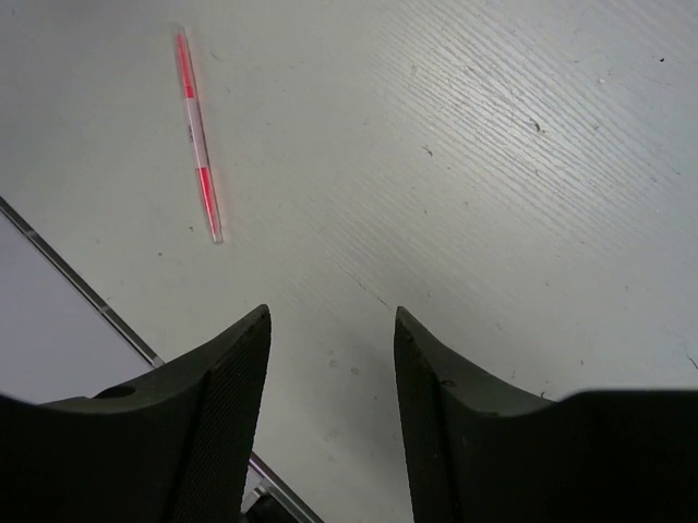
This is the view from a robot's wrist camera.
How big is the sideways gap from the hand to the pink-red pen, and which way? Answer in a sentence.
The side-to-side move that centers the gripper on the pink-red pen is 10.0 cm left.
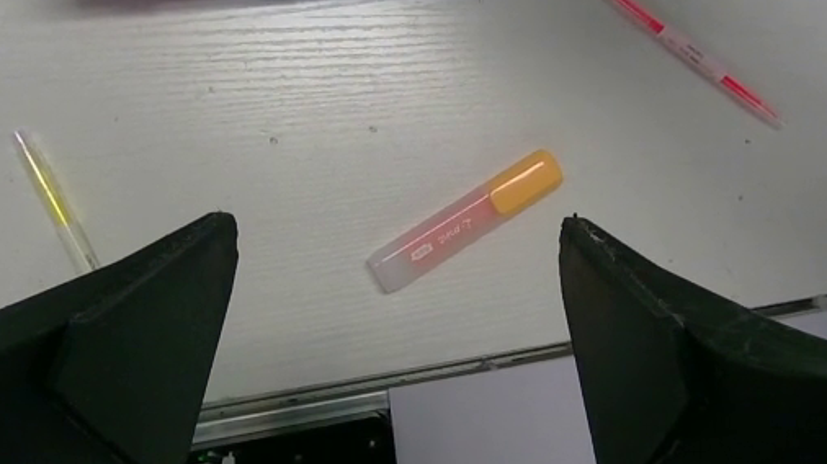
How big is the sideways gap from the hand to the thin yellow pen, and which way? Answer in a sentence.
The side-to-side move that centers the gripper on the thin yellow pen is 18.2 cm left.
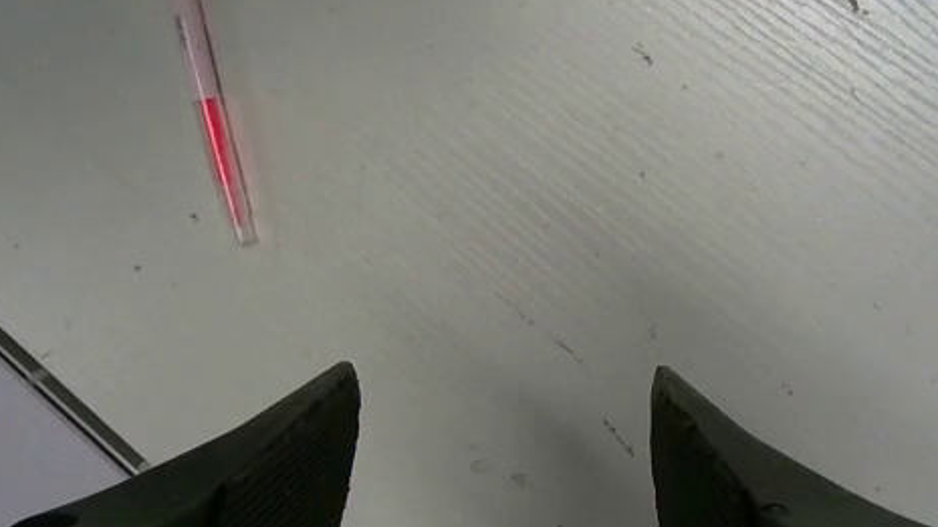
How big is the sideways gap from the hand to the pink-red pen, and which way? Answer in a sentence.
The side-to-side move that centers the gripper on the pink-red pen is 11.9 cm left.
